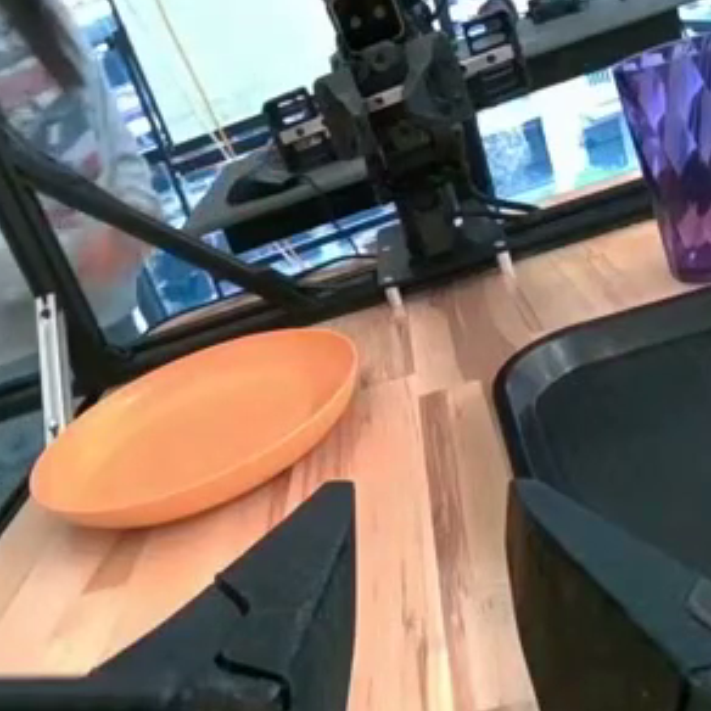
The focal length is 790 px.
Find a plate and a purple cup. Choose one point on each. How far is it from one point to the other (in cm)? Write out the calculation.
Plate: pixel (200, 427), depth ≈ 63.4 cm
Purple cup: pixel (682, 84), depth ≈ 50.7 cm
Difference in the image plane ≈ 40.8 cm
Depth difference = 63.4 − 50.7 = 12.7 cm
Total distance = √(difference in the image plane² + depth difference²) = √(40.8² + 12.7²) = 42.7 cm
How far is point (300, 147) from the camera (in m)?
0.59
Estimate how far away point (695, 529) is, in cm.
34.6
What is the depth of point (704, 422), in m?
0.41
